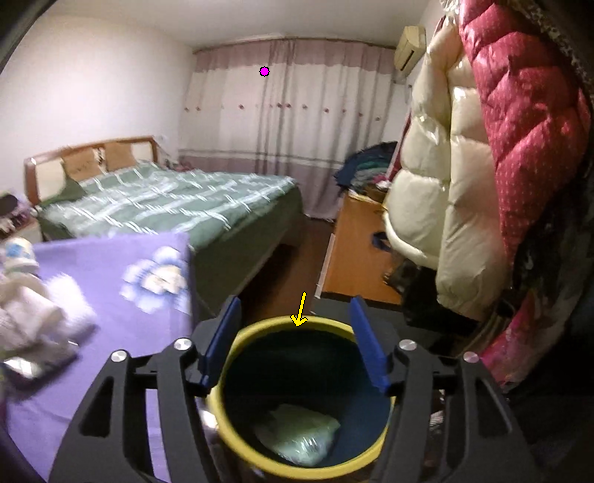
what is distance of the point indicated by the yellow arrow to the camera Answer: 31.9 centimetres
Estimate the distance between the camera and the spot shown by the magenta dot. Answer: 243.9 centimetres
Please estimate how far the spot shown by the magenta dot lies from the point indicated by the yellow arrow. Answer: 327.5 centimetres
